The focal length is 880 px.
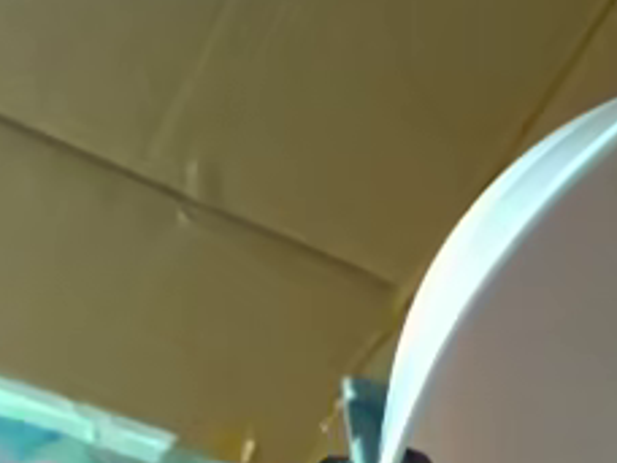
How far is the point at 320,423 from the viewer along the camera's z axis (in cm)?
72.2

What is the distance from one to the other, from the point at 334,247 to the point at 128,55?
7.86 inches

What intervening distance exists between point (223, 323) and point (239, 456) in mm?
135

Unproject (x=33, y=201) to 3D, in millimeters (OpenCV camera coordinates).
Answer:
(-188, -21, 618)

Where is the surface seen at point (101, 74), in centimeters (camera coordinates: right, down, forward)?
(-13.3, -10.2, 57.5)

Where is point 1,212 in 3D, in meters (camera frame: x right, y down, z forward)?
(-0.211, -0.013, 0.620)

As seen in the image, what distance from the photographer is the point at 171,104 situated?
1.930ft

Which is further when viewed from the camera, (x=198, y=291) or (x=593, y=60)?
(x=198, y=291)

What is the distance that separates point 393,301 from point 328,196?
0.343ft

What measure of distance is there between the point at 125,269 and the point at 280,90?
0.177m

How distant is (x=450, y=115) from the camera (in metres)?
0.601

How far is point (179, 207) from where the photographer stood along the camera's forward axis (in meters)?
0.625

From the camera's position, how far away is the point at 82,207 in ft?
2.037

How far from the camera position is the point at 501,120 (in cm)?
60.4

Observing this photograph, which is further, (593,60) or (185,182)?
(185,182)

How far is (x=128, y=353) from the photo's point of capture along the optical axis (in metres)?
0.684

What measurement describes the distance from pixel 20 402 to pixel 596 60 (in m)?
0.500

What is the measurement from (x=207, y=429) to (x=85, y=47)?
0.326 m

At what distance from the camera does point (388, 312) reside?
0.679 m

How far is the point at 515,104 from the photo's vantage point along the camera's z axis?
1.965 feet
